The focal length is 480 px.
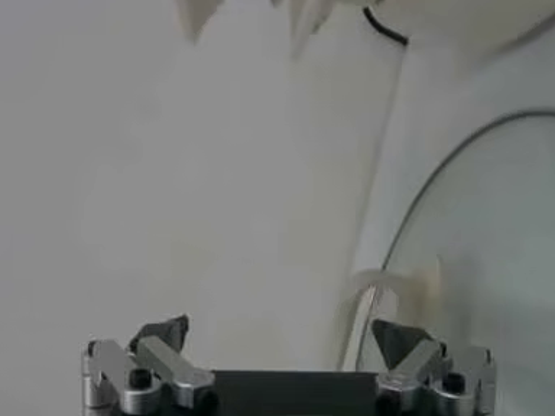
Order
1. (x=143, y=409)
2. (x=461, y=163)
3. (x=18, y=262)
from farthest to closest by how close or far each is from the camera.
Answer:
(x=18, y=262) → (x=461, y=163) → (x=143, y=409)

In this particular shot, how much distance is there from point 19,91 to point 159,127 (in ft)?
0.484

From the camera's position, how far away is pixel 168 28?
500 millimetres

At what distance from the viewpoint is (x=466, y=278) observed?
0.896ft

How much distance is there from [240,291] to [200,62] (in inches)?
9.62

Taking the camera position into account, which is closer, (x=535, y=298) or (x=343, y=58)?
(x=535, y=298)

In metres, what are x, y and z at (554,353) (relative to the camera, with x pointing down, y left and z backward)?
(0.059, -0.113, -0.195)

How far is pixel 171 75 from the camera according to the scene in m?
0.498

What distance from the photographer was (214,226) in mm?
497

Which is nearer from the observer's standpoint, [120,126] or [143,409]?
[143,409]

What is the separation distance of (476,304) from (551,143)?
91 millimetres

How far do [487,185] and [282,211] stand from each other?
0.261 metres

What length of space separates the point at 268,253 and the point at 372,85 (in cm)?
21.3

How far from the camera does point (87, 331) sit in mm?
478

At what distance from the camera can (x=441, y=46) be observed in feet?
1.311

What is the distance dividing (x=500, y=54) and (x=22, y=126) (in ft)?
1.444

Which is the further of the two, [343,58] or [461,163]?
[343,58]

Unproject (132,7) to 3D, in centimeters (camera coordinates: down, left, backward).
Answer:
(-21.1, 15.3, -49.6)

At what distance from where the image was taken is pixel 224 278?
1.628 ft

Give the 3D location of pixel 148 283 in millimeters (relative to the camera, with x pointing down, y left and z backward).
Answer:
(78, 134, -487)

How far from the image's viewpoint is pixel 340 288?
50.8 cm

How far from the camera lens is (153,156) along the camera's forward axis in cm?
49.3

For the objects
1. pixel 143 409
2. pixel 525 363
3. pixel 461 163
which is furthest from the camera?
pixel 461 163
